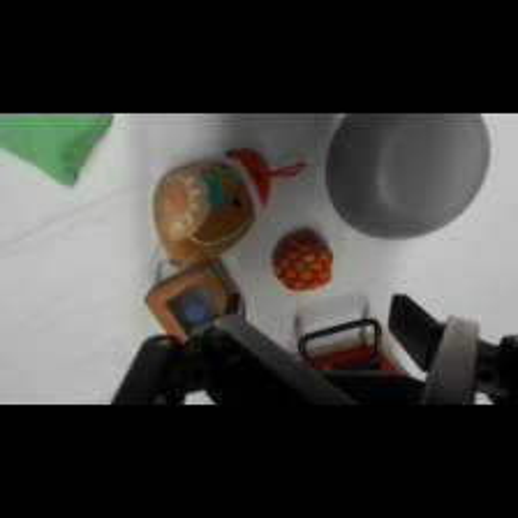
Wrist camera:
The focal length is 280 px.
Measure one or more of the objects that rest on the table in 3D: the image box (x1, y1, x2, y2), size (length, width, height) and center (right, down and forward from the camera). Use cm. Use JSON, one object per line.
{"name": "gingerbread plush toy", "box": [155, 148, 305, 266], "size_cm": [14.9, 8.6, 8.2], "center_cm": [-2.9, -6.5, 28.8]}
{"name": "orange patterned ball", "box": [273, 231, 333, 291], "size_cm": [6.3, 5.9, 5.0], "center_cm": [4.9, 0.2, 32.9]}

